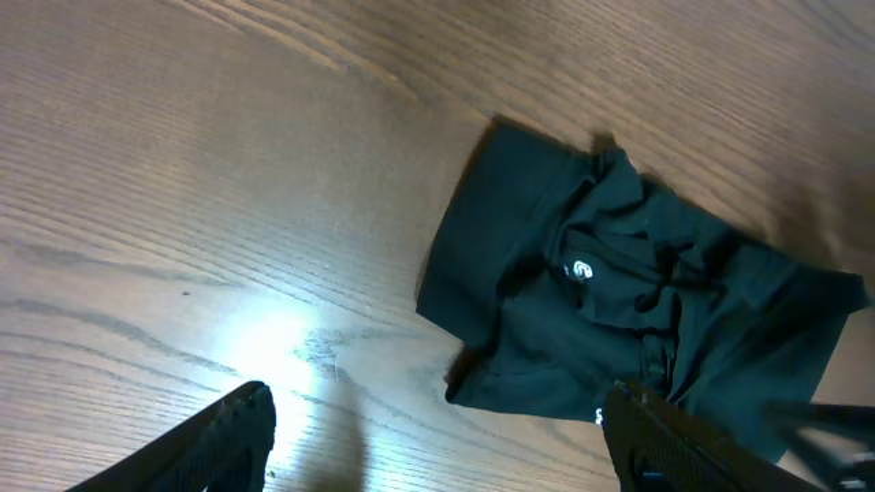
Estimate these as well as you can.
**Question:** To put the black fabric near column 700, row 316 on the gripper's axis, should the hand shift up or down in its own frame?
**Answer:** Move down.

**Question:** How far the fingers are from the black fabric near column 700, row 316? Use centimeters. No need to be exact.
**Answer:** Distance is 37 cm.

